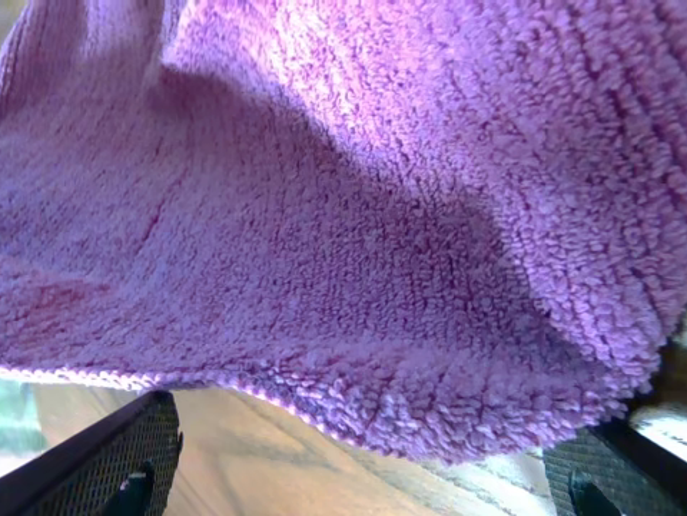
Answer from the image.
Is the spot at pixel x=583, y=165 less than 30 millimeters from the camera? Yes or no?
no
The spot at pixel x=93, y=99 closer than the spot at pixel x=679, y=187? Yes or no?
no
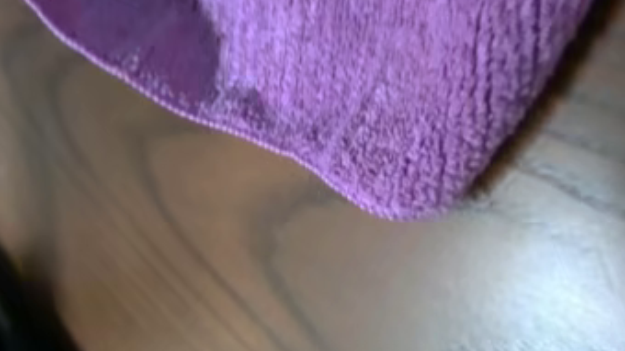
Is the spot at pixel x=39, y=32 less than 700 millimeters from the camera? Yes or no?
yes
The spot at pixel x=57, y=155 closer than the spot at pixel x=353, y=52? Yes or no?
no
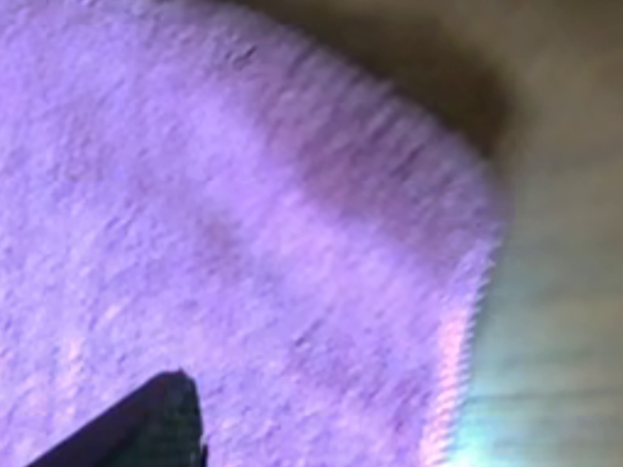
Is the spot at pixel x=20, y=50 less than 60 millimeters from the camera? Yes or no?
no
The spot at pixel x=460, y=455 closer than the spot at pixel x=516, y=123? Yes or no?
no
